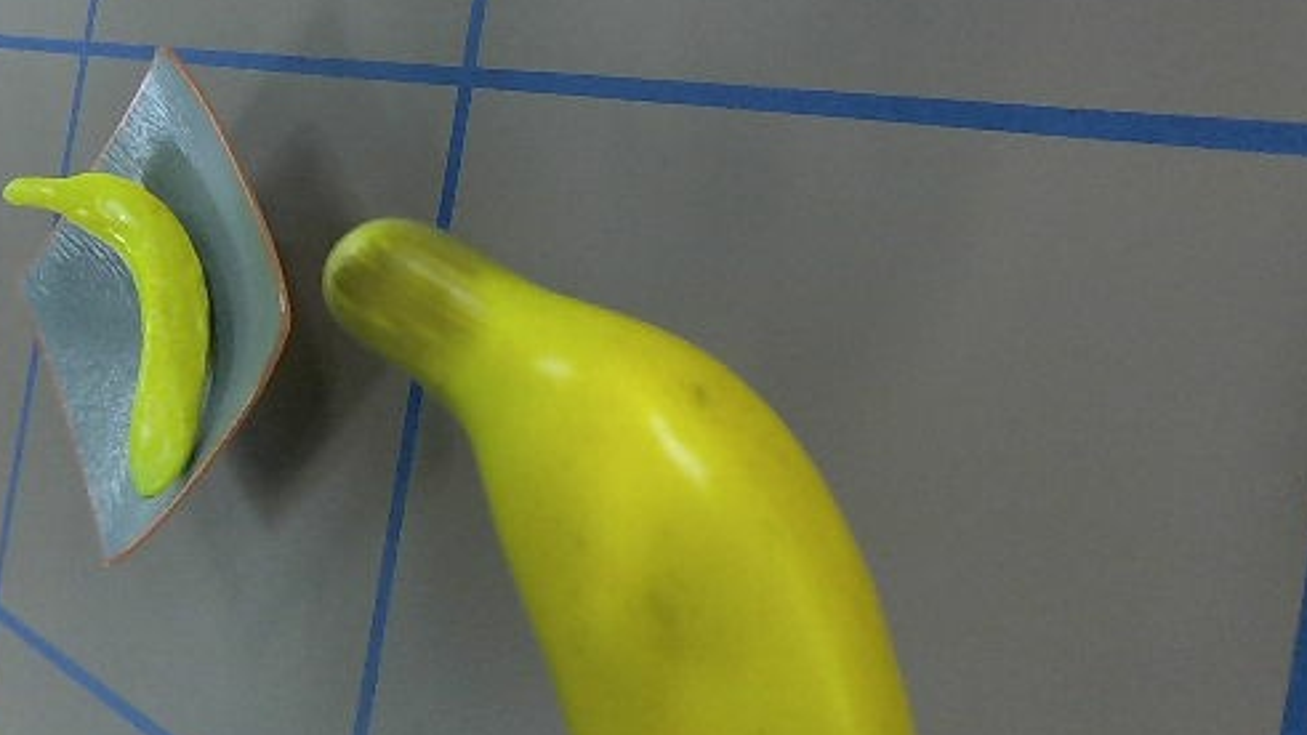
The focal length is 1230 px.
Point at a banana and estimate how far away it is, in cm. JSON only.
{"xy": [680, 547], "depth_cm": 13.0}
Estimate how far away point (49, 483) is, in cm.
82.9
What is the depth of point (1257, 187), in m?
0.38
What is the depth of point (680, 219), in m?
0.52
